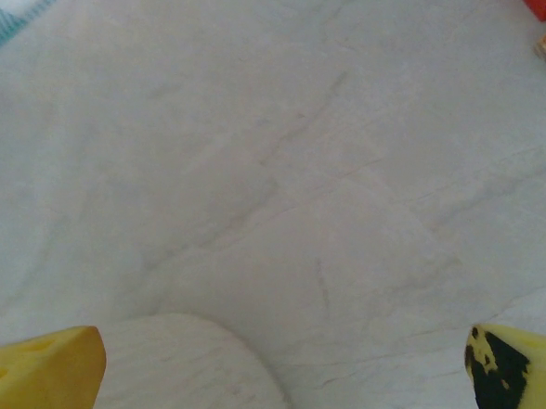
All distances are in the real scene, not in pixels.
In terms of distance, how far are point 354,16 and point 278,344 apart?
25.2 centimetres

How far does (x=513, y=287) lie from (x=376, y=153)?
4.61 inches

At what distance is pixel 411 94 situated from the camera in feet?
0.80

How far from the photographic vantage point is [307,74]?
281mm

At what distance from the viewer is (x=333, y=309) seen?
25.9 centimetres

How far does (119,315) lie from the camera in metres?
0.36

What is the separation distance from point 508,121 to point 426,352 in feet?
0.50

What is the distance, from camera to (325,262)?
0.27 m

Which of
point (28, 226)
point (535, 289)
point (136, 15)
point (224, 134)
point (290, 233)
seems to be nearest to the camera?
point (535, 289)

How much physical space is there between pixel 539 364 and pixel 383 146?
0.650 feet

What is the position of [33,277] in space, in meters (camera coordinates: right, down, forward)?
(-0.280, 0.086, 0.427)

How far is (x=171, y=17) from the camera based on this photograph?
0.35 meters

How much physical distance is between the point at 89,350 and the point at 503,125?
0.24 metres

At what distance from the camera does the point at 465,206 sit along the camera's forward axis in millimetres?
225

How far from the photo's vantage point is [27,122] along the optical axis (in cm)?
45.4

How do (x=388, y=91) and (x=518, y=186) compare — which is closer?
(x=518, y=186)

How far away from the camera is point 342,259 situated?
0.26 m

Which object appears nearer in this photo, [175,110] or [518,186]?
[518,186]

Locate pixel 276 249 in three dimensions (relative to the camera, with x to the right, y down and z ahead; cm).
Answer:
(0.3, 3.5, 28.4)

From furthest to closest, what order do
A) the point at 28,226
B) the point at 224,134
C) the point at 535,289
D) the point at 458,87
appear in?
the point at 28,226 > the point at 224,134 > the point at 458,87 > the point at 535,289

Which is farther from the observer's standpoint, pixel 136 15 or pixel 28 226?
pixel 28 226

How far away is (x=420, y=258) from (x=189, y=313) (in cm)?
19.7

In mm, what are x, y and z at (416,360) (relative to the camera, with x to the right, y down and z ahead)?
(92, 100, 231)
